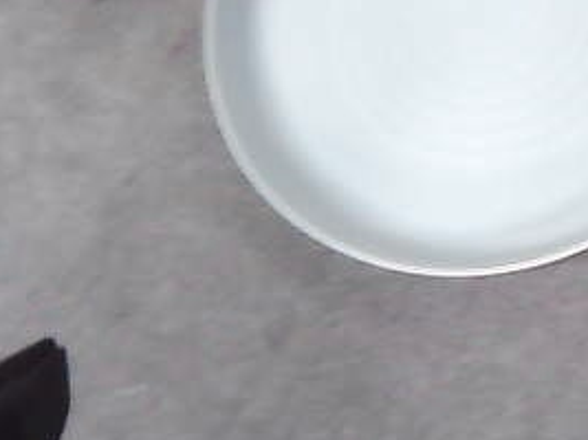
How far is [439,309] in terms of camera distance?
0.30 metres

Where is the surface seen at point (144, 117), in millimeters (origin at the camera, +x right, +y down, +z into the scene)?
(-53, -37, 365)

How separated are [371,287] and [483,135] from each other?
0.06 metres

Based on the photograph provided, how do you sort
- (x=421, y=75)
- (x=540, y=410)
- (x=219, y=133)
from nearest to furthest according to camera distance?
(x=540, y=410), (x=421, y=75), (x=219, y=133)

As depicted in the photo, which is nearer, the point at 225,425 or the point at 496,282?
the point at 496,282

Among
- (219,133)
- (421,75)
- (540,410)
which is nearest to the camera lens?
(540,410)

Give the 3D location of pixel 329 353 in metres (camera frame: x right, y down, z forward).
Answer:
(0.011, 0.041, 0.314)

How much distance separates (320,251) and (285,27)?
8.0 centimetres

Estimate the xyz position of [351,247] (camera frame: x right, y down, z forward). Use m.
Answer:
(0.017, 0.008, 0.300)

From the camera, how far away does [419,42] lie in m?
0.32

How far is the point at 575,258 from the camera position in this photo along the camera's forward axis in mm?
287

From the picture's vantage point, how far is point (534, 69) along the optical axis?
11.87 inches

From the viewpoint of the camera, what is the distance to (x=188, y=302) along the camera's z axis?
0.34 m

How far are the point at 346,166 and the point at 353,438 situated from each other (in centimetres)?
8.4

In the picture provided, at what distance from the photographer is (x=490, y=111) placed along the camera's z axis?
305mm

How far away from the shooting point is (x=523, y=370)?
287mm

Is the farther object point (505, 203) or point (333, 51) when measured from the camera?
point (333, 51)

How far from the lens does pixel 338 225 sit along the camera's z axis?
30.8 cm

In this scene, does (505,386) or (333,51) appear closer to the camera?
(505,386)

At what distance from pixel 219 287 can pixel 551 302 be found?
111mm

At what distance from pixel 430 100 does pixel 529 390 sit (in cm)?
9.6

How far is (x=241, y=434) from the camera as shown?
321 millimetres

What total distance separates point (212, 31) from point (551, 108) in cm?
11.8
